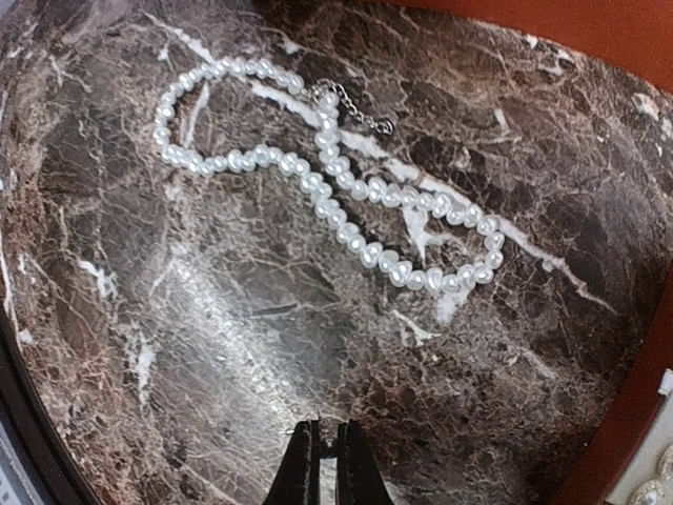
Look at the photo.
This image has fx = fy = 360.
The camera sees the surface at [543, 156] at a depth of 118 millimeters.
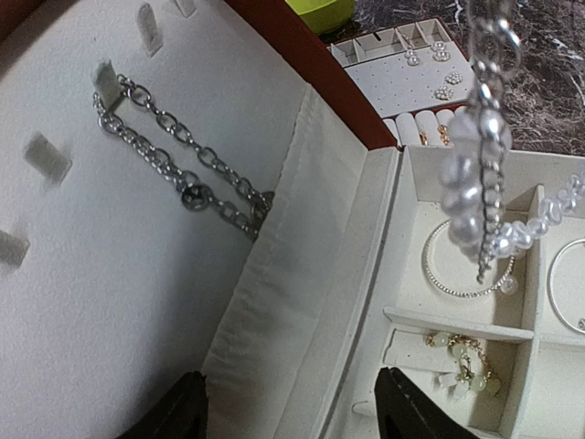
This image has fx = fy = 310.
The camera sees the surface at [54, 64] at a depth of 66 millimeters.
